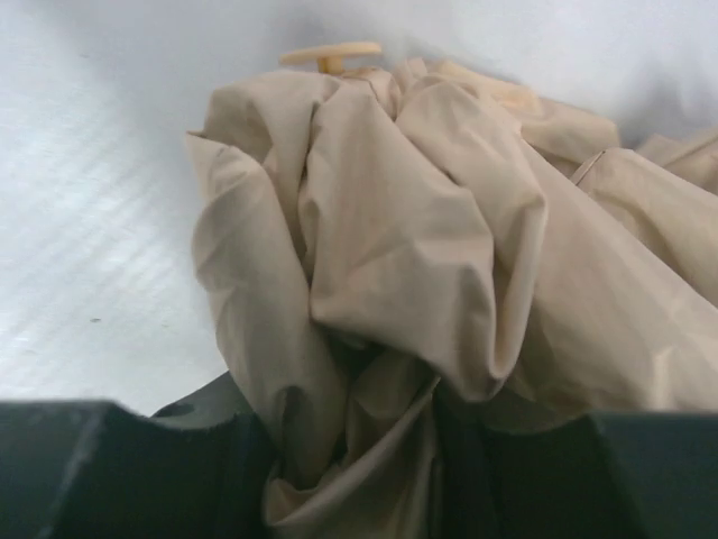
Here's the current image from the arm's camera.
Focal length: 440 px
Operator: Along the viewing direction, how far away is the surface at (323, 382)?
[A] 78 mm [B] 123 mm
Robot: A
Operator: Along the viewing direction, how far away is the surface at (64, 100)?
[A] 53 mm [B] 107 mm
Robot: B
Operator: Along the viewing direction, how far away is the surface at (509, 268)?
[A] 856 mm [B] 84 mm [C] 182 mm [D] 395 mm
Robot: B
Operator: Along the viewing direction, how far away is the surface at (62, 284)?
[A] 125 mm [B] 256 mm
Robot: A
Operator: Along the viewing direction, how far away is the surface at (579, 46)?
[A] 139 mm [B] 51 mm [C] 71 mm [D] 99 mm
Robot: A
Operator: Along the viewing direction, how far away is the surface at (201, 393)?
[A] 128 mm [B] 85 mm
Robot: B
